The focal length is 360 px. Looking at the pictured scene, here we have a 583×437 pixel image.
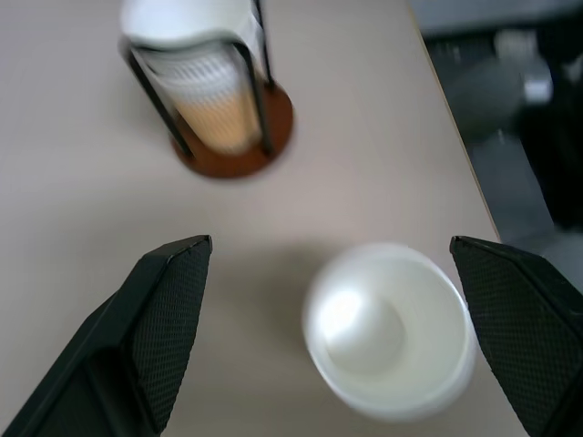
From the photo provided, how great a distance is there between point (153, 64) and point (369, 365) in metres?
0.216

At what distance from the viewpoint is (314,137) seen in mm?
311

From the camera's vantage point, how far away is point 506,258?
0.079m

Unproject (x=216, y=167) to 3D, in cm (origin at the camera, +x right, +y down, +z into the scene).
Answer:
(-5.9, -4.1, 28.0)

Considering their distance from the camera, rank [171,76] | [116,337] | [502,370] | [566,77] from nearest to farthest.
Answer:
1. [116,337]
2. [502,370]
3. [171,76]
4. [566,77]

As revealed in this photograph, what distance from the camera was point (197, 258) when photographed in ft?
0.299

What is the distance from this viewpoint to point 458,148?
303mm

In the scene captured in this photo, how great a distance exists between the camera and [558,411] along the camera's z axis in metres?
0.063

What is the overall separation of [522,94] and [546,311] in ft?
1.829

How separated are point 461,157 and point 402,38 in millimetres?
129

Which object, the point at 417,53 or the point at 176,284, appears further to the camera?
the point at 417,53

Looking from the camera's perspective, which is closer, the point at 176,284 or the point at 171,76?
the point at 176,284

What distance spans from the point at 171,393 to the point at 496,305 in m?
0.074

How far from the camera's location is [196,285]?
0.091 metres

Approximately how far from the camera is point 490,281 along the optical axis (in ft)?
0.279

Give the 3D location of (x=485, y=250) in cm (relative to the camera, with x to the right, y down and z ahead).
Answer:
(4.7, 0.7, 8.7)

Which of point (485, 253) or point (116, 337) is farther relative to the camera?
point (485, 253)

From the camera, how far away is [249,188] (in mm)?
303

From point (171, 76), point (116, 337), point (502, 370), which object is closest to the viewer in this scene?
point (116, 337)

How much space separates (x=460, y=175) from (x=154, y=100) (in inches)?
9.48

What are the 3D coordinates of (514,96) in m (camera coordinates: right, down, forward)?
(0.319, -0.179, 0.509)

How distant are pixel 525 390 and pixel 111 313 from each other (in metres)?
0.081

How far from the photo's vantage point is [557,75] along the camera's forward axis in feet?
1.507
